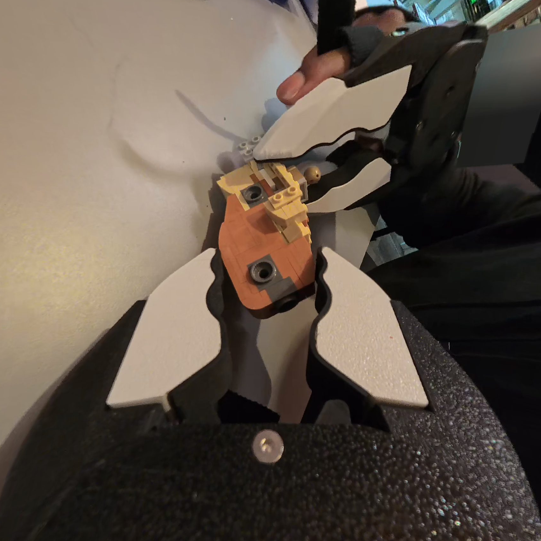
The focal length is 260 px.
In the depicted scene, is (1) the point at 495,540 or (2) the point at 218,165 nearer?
(1) the point at 495,540

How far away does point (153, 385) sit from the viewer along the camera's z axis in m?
0.06

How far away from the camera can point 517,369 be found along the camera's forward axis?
7.30 inches

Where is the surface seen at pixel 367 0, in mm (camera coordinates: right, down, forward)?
(420, -1168, 1114)

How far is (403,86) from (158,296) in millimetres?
166

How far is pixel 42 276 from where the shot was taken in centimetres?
9.8

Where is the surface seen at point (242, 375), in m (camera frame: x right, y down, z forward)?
(-0.017, 0.061, 0.149)

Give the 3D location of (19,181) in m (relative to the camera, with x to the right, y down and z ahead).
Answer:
(-0.097, -0.034, 0.100)

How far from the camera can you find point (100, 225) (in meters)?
0.12

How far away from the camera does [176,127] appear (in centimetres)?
15.8

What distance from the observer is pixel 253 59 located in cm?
23.6

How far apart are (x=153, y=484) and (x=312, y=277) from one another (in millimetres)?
92

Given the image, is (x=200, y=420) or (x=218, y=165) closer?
(x=200, y=420)

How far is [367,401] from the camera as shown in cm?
6.1

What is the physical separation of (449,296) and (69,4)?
346mm

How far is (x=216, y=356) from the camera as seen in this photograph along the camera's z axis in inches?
2.78

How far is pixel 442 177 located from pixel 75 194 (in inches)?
13.97

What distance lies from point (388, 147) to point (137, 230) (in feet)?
0.55

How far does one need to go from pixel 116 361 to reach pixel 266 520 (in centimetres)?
5.2

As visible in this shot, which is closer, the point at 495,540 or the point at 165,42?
the point at 495,540

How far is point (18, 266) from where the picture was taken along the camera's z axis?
3.70 inches
